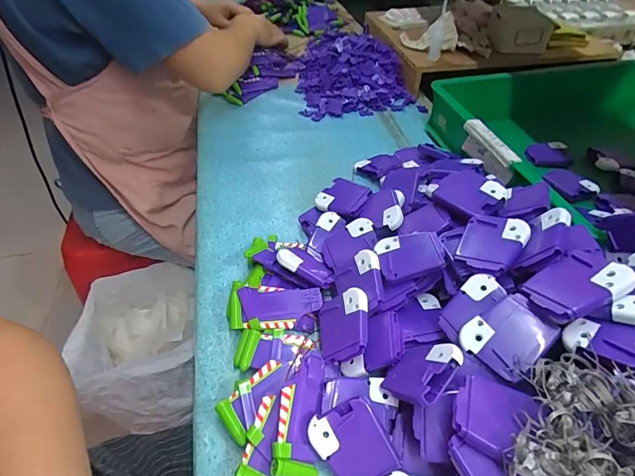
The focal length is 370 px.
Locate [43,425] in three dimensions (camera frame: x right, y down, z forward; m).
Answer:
(-0.175, 0.120, 0.238)

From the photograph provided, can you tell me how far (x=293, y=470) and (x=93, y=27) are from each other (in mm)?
700

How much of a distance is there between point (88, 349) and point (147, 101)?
19.07 inches

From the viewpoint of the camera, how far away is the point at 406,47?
702 mm

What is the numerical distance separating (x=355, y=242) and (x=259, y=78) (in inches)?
19.35

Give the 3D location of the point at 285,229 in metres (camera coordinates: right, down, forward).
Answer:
(-0.041, -0.010, 0.469)

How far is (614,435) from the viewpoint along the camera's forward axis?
0.677 ft

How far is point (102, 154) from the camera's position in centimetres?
65.7

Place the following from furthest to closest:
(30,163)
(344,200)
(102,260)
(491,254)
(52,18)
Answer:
(30,163) > (102,260) > (52,18) > (344,200) > (491,254)

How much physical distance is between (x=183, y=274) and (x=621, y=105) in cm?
95.0

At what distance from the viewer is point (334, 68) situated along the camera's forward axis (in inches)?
26.65

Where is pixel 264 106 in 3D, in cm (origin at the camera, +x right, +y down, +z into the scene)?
(-9.8, -24.3, 68.8)

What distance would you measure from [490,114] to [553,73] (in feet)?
0.348

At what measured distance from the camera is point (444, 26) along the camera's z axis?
64.6 cm

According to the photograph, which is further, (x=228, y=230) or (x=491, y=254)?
(x=228, y=230)

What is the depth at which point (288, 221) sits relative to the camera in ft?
1.574

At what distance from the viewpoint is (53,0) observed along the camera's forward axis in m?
0.530

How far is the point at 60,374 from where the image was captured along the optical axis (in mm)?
282

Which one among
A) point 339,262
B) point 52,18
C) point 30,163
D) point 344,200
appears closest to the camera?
point 339,262

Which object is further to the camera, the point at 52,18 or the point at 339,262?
the point at 52,18

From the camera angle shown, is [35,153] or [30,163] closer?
[35,153]

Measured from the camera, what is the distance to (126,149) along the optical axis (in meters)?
0.659

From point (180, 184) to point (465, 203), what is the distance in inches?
21.37
